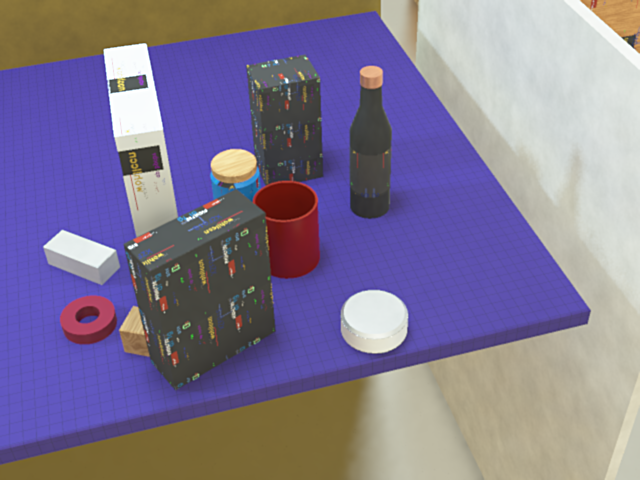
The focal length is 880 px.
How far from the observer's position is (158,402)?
3.482 feet

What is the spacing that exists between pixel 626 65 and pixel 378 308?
45.0 centimetres

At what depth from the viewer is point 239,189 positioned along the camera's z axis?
1178mm

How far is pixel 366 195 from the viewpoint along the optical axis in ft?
4.199

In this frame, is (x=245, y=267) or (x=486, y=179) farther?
(x=486, y=179)

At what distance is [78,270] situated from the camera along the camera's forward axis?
1223 millimetres

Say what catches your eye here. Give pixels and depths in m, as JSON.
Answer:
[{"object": "block", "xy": [82, 257], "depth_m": 1.210}]

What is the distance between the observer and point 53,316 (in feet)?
3.854

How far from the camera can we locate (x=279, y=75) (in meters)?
1.274

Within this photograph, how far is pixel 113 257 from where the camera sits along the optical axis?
1221 millimetres

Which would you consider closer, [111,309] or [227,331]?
[227,331]

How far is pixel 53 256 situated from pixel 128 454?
1030 mm

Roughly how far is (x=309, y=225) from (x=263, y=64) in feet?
0.918

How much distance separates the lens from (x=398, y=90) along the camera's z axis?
5.161ft

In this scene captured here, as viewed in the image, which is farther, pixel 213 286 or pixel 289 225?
pixel 289 225

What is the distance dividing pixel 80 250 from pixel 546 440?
0.939 meters

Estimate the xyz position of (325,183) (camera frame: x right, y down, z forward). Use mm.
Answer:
(9, -88, 1376)

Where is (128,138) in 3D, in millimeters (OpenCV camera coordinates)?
(-207, -110, 955)
